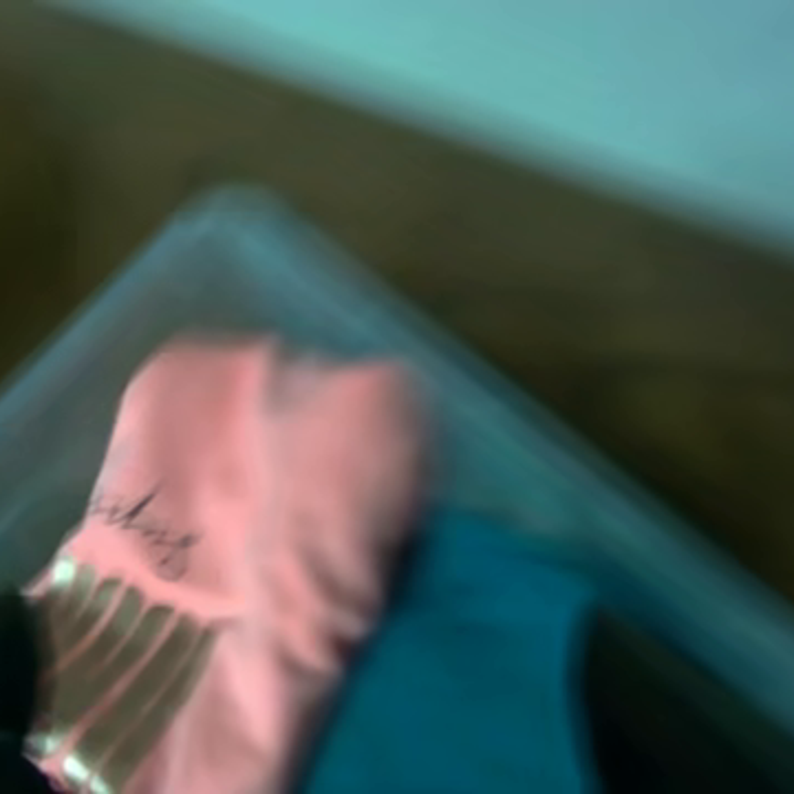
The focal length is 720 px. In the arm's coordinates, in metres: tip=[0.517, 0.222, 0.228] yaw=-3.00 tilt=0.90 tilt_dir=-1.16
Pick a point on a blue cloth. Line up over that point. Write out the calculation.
Blue cloth: at (455, 720)
Where the gripper would land: (448, 690)
Gap right in the image ≈ 0.002 m
Gap up in the image ≈ -0.007 m
Image right, in the arm's axes = (cos(yaw), sin(yaw)) = (cos(-3.00), sin(-3.00)) = (-0.990, -0.141)
Image up, in the arm's axes = (-sin(yaw), cos(yaw)) = (0.141, -0.990)
Move = gap right * image right + gap up * image up = 0.002 * (-0.990, -0.141) + (-0.007) * (0.141, -0.990) = (-0.003, 0.007) m
Goal = tip + move = (0.517, 0.222) + (-0.003, 0.007) = (0.514, 0.229) m
Length of the move = sqrt((-0.003)^2 + 0.007^2) = 0.008 m
Lined up before moving (within 0.02 m)? 0.008 < 0.02, so yes
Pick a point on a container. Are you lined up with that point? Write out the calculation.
Container: at (671, 581)
Where the gripper would land: (448, 690)
Gap right in the image ≈ 0.080 m
Gap up in the image ≈ 0.046 m
Image right, in the arm's axes = (cos(yaw), sin(yaw)) = (cos(-3.00), sin(-3.00)) = (-0.990, -0.141)
Image up, in the arm's axes = (-sin(yaw), cos(yaw)) = (0.141, -0.990)
Move = gap right * image right + gap up * image up = 0.080 * (-0.990, -0.141) + 0.046 * (0.141, -0.990) = (-0.073, -0.057) m
Goal = tip + move = (0.517, 0.222) + (-0.073, -0.057) = (0.444, 0.165) m
Length of the move = sqrt((-0.073)^2 + (-0.057)^2) = 0.093 m
Lined up (within 0.02 m)? 0.093 >= 0.02, so no
